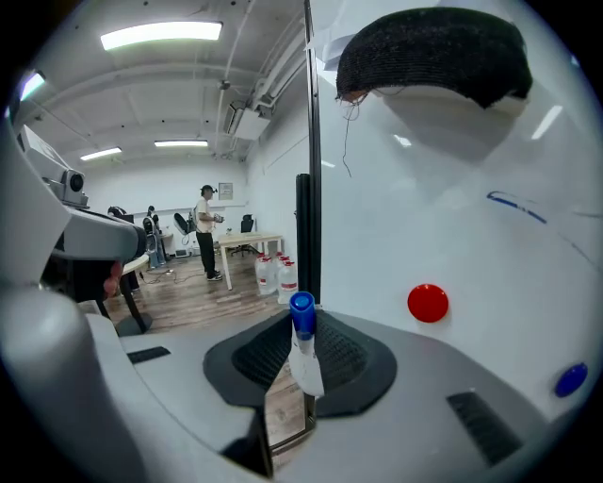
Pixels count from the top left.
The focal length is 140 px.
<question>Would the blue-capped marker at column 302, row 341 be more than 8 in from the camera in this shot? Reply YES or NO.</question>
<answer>NO.</answer>
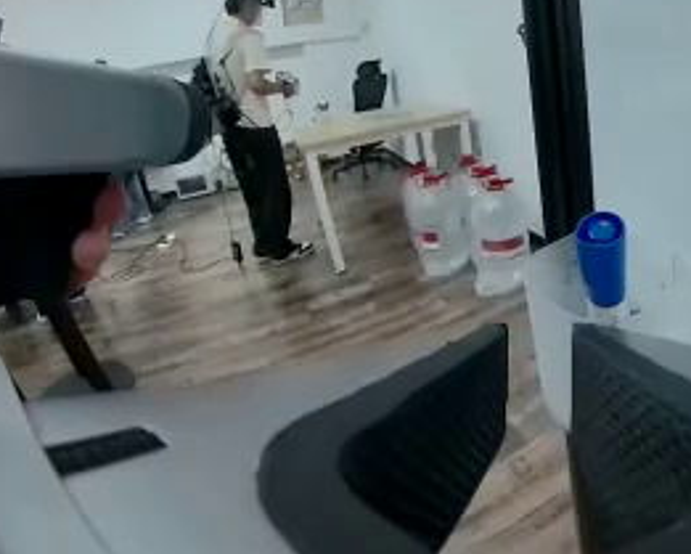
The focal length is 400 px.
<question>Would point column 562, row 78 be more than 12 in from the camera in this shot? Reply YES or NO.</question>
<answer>NO.</answer>
